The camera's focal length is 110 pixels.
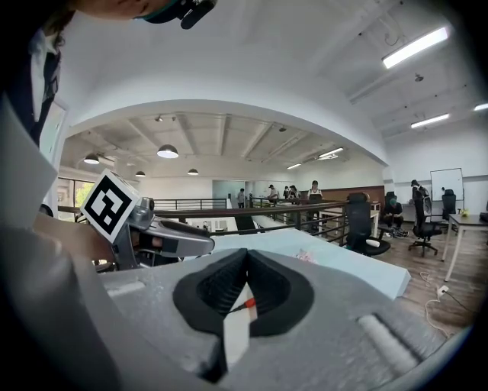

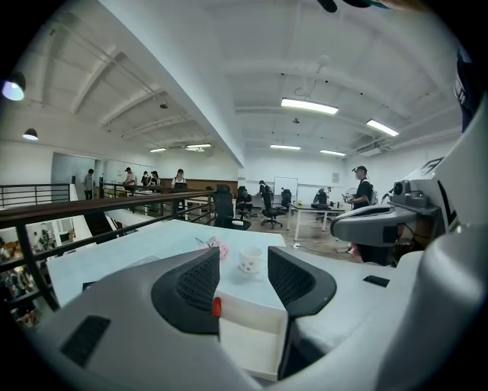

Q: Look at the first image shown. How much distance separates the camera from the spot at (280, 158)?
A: 5.52 metres.
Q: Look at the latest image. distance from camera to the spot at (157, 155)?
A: 5.31 metres.
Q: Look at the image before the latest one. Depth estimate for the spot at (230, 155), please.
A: 5.45 metres.
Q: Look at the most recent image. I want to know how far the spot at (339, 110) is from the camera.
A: 2.34 metres.
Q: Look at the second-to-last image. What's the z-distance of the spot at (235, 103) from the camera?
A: 1.09 metres.
